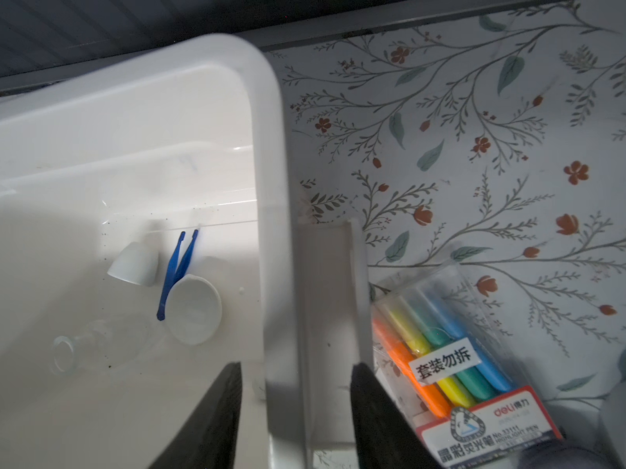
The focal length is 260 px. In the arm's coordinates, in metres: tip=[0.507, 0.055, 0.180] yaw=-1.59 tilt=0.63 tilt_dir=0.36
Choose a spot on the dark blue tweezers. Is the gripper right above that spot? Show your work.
Dark blue tweezers: pixel (177, 272)
Where the gripper would land: (293, 378)
Error right in the picture: about -0.181 m
Error up in the picture: about 0.028 m
Picture right, in the arm's axes = (cos(yaw), sin(yaw)) = (cos(-1.59), sin(-1.59)) = (-0.019, -1.000)
Picture up, in the arm's axes = (-sin(yaw), cos(yaw)) = (1.000, -0.019)
Move = error right * picture right + error up * picture up = -0.181 * (-0.019, -1.000) + 0.028 * (1.000, -0.019) = (0.031, 0.180) m
Target = tip + move = (0.507, 0.055) + (0.031, 0.180) = (0.538, 0.235) m
Distance to move = sqrt(0.031^2 + 0.180^2) = 0.183 m
Lined up (within 0.02 m)? 0.183 >= 0.02, so no
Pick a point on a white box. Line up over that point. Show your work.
White box: pixel (268, 162)
Where the gripper would land: (293, 378)
Error right in the picture: about -0.007 m
Error up in the picture: about 0.072 m
Picture right, in the arm's axes = (cos(yaw), sin(yaw)) = (cos(-1.59), sin(-1.59)) = (-0.019, -1.000)
Picture up, in the arm's axes = (-sin(yaw), cos(yaw)) = (1.000, -0.019)
Move = error right * picture right + error up * picture up = -0.007 * (-0.019, -1.000) + 0.072 * (1.000, -0.019) = (0.072, 0.006) m
Target = tip + move = (0.507, 0.055) + (0.072, 0.006) = (0.579, 0.061) m
Distance to move = sqrt(0.072^2 + 0.006^2) = 0.072 m
Lined up before the move (within 0.02 m)? 0.072 >= 0.02, so no
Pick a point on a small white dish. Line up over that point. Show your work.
Small white dish: pixel (134, 264)
Where the gripper would land: (293, 378)
Error right in the picture: about -0.238 m
Error up in the picture: about 0.035 m
Picture right, in the arm's axes = (cos(yaw), sin(yaw)) = (cos(-1.59), sin(-1.59)) = (-0.019, -1.000)
Picture up, in the arm's axes = (-sin(yaw), cos(yaw)) = (1.000, -0.019)
Move = error right * picture right + error up * picture up = -0.238 * (-0.019, -1.000) + 0.035 * (1.000, -0.019) = (0.040, 0.237) m
Target = tip + move = (0.507, 0.055) + (0.040, 0.237) = (0.547, 0.292) m
Distance to move = sqrt(0.040^2 + 0.237^2) = 0.240 m
Lined up before the move (within 0.02 m)? 0.240 >= 0.02, so no
